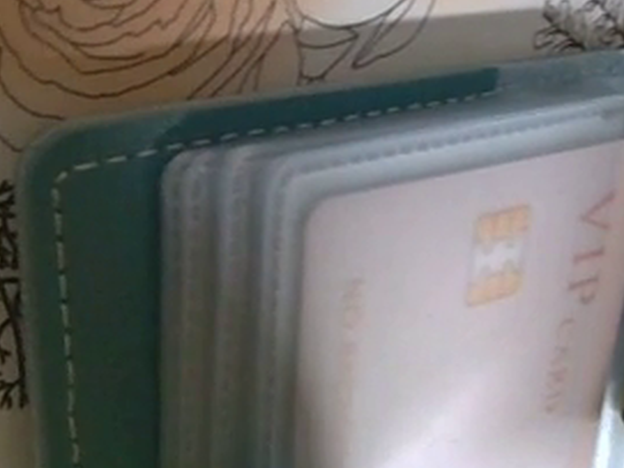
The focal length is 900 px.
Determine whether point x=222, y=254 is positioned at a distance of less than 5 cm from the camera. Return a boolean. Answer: False
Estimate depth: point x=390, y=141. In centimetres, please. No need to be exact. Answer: ~9 cm.
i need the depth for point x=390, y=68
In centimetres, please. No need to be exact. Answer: ~10 cm.
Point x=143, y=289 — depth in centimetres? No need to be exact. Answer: ~9 cm.
